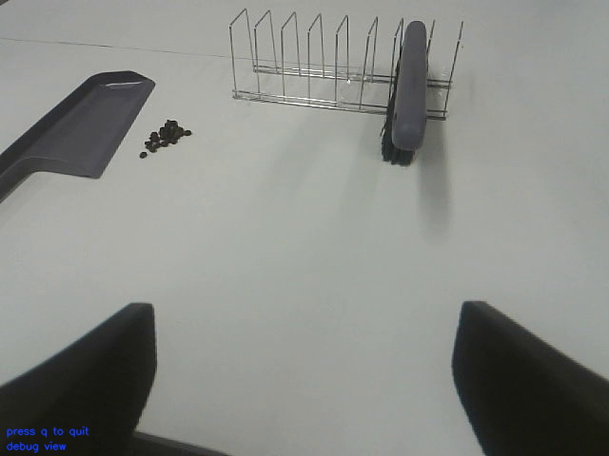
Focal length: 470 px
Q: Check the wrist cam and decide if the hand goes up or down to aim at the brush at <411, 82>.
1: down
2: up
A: 2
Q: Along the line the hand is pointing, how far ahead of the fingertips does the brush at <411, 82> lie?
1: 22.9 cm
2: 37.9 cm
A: 2
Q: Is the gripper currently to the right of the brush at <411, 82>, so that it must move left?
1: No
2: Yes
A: 1
